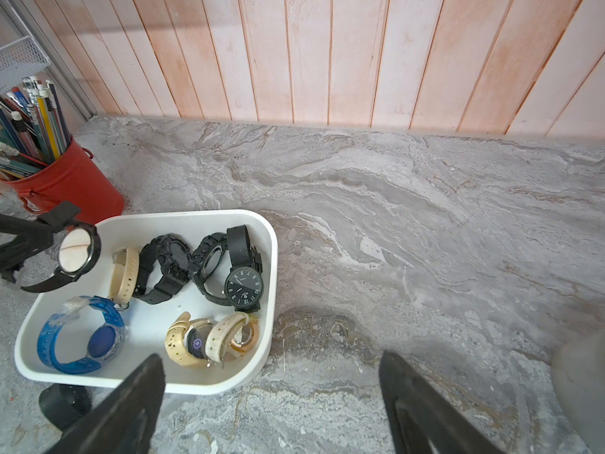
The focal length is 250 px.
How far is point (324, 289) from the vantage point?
29.4 cm

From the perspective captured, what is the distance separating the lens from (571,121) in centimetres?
38.2

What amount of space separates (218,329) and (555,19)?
1.573 feet

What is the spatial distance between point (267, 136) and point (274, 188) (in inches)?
5.25

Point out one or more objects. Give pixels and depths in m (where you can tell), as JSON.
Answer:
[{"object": "storage box", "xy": [273, 252], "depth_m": 0.245}, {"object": "black mirror-faced watch", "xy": [75, 252]}]

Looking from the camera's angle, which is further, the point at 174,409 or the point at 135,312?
the point at 135,312

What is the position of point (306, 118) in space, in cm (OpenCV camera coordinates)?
(0.4, -19.2, 48.5)

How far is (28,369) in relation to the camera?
19.6cm

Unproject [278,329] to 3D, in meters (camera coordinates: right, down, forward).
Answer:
(-0.028, 0.102, 0.272)

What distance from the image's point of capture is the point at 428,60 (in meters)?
0.376

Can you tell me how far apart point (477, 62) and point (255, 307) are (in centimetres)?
41.0

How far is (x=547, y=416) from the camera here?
225 mm

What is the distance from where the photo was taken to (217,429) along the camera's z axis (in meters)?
0.225

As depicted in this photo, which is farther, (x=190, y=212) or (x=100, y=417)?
(x=190, y=212)

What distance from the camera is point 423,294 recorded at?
284 millimetres

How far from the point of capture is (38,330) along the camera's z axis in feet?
0.742

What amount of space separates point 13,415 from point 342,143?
53.1 centimetres

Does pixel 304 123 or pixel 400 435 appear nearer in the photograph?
pixel 400 435
